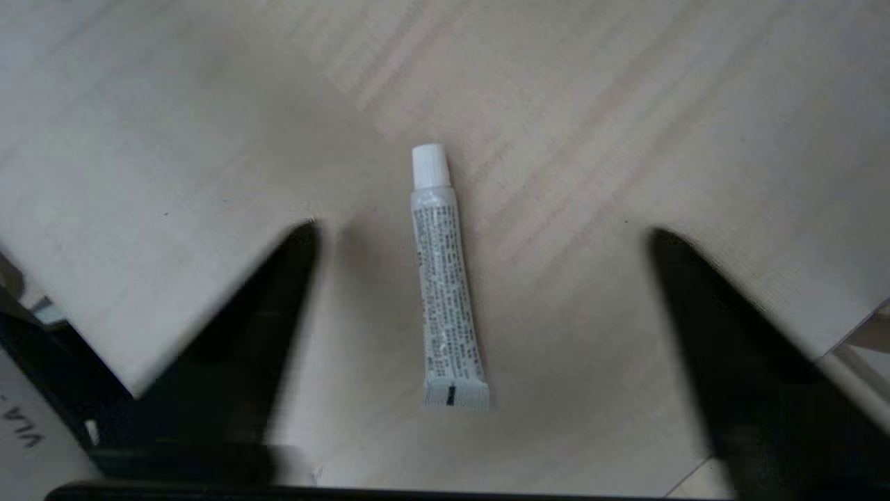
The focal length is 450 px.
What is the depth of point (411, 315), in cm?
12.8
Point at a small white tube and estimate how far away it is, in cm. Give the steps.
Location: (455, 387)
Endpoints: (440, 144), (456, 406)
Span in the image = √((456 - 440)² + (406 - 144)²) = 262 px
Physical span ≈ 7.2 cm
Distance = focal length · physical span / span in the image = 450 · 7.2 / 262 = 12.4 cm
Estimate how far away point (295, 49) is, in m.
0.13
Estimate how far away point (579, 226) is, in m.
0.12
